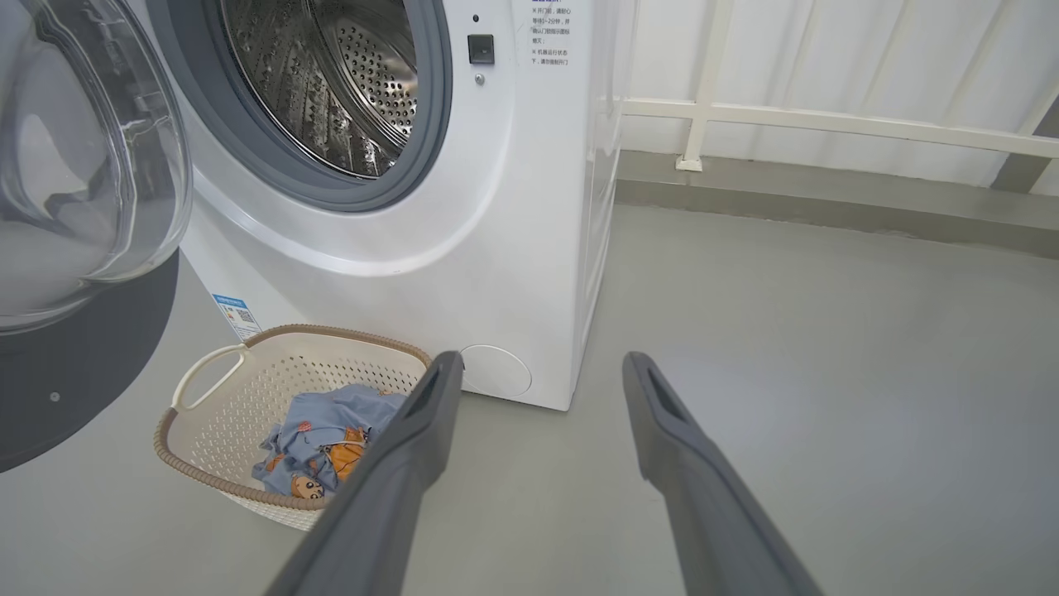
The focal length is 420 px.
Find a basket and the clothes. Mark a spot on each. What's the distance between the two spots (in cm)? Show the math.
Basket: at (247, 389), depth ≈ 51.3 cm
Clothes: at (326, 447), depth ≈ 42.6 cm
Offset in the image plane ≈ 14.7 cm
Depth offset = 51.3 - 42.6 = 8.7 cm
Total distance = √(offset in the image plane² + depth offset²) = √(14.7² + 8.7²) = 17.1 cm
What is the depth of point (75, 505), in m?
0.479
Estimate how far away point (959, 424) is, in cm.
53.1
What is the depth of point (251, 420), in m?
0.520
